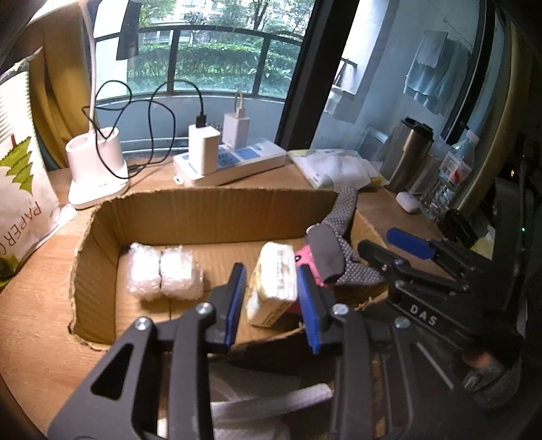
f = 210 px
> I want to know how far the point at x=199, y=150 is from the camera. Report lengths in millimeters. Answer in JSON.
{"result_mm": 241}
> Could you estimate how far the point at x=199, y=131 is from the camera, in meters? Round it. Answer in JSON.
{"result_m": 0.24}
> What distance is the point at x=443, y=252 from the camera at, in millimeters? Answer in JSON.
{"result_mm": 147}
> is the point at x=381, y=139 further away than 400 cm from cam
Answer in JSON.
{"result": false}
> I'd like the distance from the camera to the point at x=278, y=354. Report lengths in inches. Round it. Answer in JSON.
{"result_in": 6}
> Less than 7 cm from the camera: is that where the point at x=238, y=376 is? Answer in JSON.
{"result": false}
